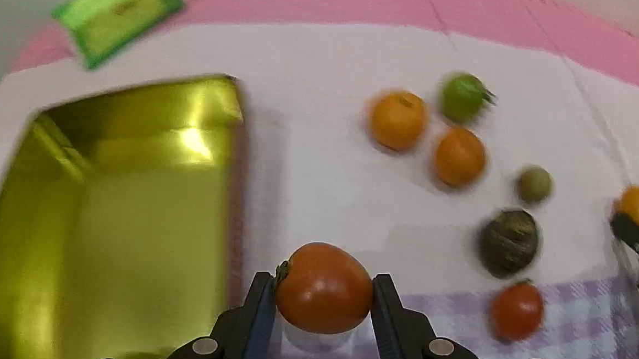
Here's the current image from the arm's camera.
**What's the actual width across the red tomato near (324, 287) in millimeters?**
I'd estimate 32 millimetres.

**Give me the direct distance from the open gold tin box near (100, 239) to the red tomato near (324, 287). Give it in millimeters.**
~165 millimetres

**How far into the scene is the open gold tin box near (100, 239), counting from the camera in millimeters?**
Looks like 185 millimetres.

